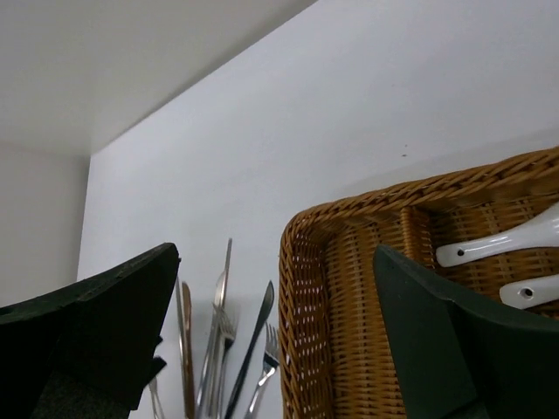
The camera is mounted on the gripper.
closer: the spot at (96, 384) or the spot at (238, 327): the spot at (96, 384)
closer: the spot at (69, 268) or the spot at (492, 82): the spot at (492, 82)
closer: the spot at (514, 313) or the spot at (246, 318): the spot at (514, 313)
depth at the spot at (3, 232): 0.740 meters
